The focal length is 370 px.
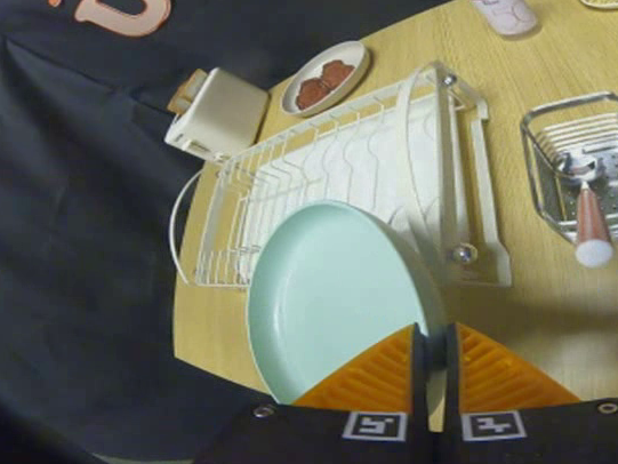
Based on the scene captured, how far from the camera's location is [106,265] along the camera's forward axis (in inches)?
41.40

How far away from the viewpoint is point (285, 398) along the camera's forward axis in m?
0.22

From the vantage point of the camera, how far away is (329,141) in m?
0.52

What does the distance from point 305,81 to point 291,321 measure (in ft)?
1.73

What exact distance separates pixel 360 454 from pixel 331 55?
67.4 centimetres

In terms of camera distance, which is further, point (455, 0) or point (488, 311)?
point (455, 0)

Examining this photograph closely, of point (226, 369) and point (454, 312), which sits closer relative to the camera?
point (454, 312)

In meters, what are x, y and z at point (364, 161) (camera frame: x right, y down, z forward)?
(0.066, -0.098, 0.446)

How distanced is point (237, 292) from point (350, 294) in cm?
40.4

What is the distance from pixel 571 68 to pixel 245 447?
42.2cm

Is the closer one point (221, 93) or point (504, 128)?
point (504, 128)

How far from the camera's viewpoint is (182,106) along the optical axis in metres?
0.67

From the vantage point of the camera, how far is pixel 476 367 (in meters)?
0.10

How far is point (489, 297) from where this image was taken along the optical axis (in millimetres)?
283

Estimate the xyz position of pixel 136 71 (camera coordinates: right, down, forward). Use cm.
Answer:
(-52.3, -47.5, 88.2)

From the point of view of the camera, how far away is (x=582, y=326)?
0.706 ft

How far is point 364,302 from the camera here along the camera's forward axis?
0.20 meters

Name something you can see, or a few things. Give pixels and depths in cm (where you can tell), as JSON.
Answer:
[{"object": "wire basket", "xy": [594, 165]}, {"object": "pale green plate", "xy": [329, 290], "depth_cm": 22.5}, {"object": "cream box", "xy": [217, 111], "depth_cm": 66.9}, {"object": "white wire dish rack", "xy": [346, 170]}]
